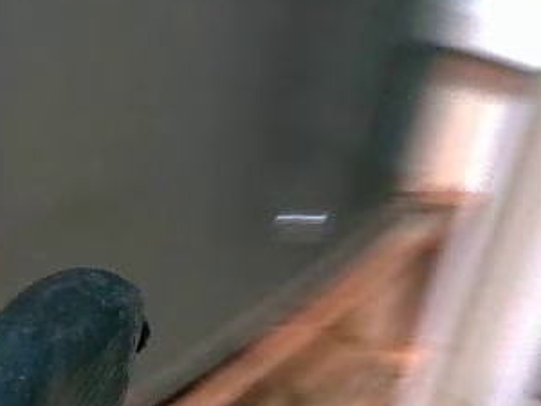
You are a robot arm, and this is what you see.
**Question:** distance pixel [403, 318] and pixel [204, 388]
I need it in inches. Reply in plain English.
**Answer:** The estimated distance from pixel [204, 388] to pixel [403, 318] is 15.4 in.

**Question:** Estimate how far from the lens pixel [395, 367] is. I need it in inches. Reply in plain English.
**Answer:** The distance between the lens and pixel [395, 367] is 30.4 in.

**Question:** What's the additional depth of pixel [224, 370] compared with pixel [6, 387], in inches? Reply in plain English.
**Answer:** Subtracting the depth of pixel [6, 387] from that of pixel [224, 370] gives 14.5 in.

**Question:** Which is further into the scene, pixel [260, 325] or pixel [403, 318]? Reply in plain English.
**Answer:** Out of pixel [260, 325] and pixel [403, 318], the one further from the camera is pixel [403, 318].

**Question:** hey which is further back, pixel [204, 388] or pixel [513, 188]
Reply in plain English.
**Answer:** Looking at pixel [204, 388] and pixel [513, 188], the one further back is pixel [513, 188].

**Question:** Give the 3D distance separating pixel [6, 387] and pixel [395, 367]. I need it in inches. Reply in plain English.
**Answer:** Pixel [395, 367] lies at a distance from pixel [6, 387] of about 29.2 in.

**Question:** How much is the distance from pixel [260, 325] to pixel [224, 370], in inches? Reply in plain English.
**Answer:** The distance of pixel [260, 325] from pixel [224, 370] is about 1.7 in.

